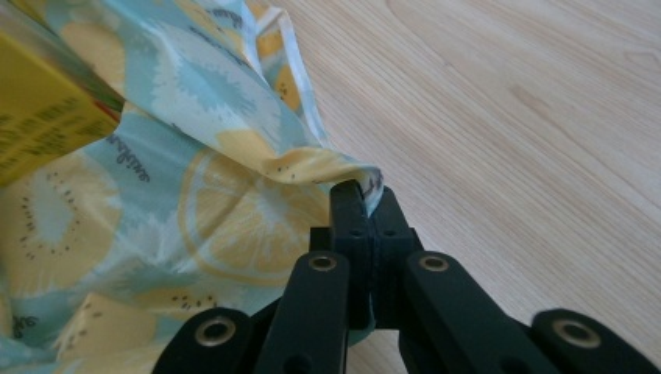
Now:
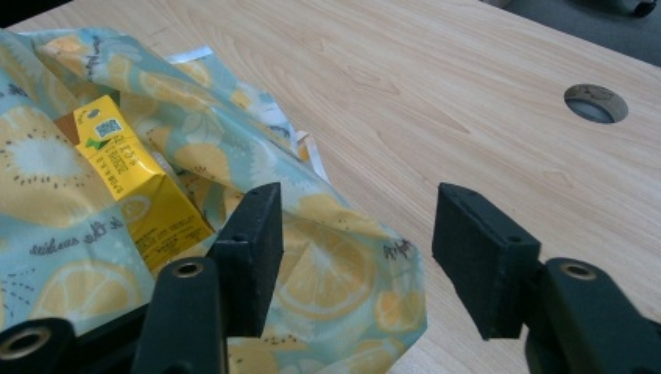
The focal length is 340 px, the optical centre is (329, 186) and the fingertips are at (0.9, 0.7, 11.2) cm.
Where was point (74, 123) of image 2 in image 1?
out of view
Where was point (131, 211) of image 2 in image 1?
out of view
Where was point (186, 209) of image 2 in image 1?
[56, 88]
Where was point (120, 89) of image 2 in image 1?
out of view
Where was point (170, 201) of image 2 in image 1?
[22, 76]
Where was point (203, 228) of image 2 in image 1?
[104, 120]
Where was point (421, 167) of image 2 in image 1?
[444, 47]
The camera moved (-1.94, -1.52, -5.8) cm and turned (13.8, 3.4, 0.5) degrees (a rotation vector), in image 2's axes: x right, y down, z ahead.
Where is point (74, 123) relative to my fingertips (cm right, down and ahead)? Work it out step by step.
In image 1: out of view, so can't triangulate
Depth by eye ~ 14.9 cm
Right of the camera = (x - centre x) * depth / focal length = (74 - 329) * 14.9 / 340 = -11.2 cm
Down from the camera = (y - centre y) * depth / focal length = (123 - 186) * 14.9 / 340 = -2.8 cm
From the fingertips = (right, down, depth) - fingertips = (-11.2, -2.8, 14.9) - (0.9, 0.7, 11.2) = (-12.1, -3.5, 3.7) cm
Is that point where the fingertips would close? no
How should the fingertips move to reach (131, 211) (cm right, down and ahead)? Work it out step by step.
In image 1: out of view, so can't triangulate
Depth by eye ~ 13.3 cm
Right of the camera = (x - centre x) * depth / focal length = (131 - 329) * 13.3 / 340 = -7.7 cm
Down from the camera = (y - centre y) * depth / focal length = (211 - 186) * 13.3 / 340 = 1.0 cm
From the fingertips = (right, down, depth) - fingertips = (-7.7, 1.0, 13.3) - (0.9, 0.7, 11.2) = (-8.6, 0.3, 2.1) cm
Is that point where the fingertips would close? no
